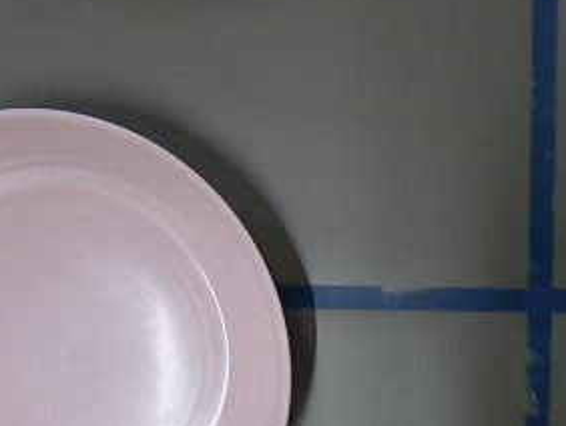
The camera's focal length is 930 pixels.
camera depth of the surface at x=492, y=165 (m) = 0.370
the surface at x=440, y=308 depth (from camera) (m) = 0.377
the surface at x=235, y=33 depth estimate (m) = 0.387
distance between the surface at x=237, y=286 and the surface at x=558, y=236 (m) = 0.131
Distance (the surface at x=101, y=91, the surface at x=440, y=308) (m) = 0.165
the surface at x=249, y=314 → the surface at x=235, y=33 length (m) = 0.113
